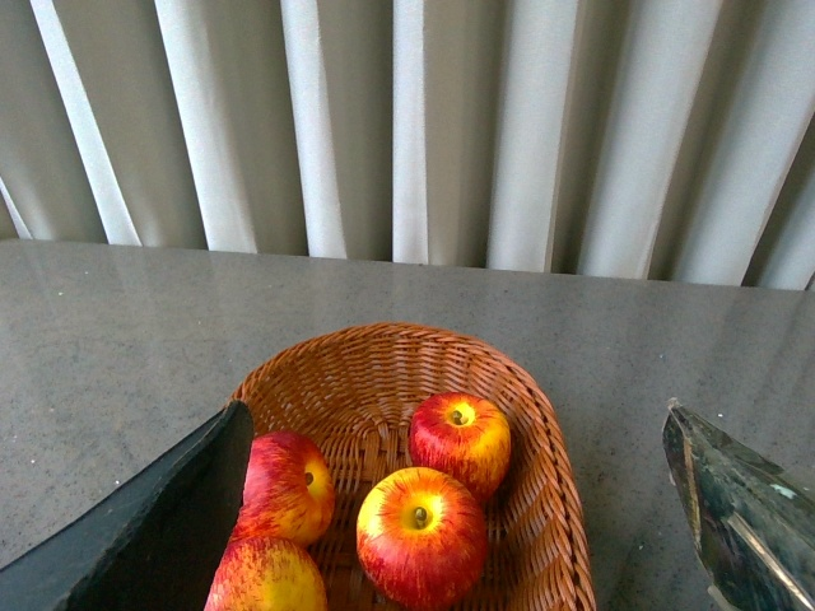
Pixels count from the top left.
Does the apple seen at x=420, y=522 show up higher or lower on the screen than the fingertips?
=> The apple seen at x=420, y=522 is lower in the shot.
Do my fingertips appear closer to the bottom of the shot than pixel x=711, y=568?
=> No.
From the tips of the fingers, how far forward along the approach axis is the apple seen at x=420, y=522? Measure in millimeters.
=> Something like 102 millimeters.
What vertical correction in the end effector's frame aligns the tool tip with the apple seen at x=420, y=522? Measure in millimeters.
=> Go 165 millimeters down.
